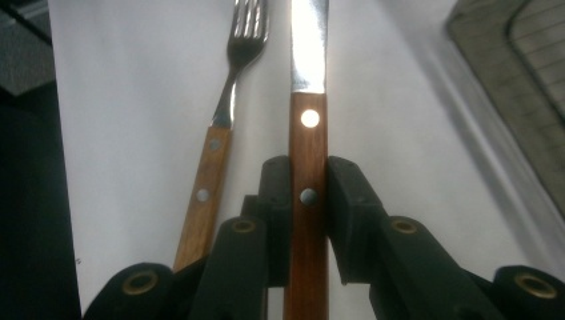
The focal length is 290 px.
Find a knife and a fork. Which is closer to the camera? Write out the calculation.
Knife: pixel (307, 288), depth ≈ 8.4 cm
Fork: pixel (249, 24), depth ≈ 18.4 cm
Comparison: 8.4 < 18.4
Closer: knife
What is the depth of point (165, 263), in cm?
15.1
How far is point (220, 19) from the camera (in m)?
0.19
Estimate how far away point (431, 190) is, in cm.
14.8
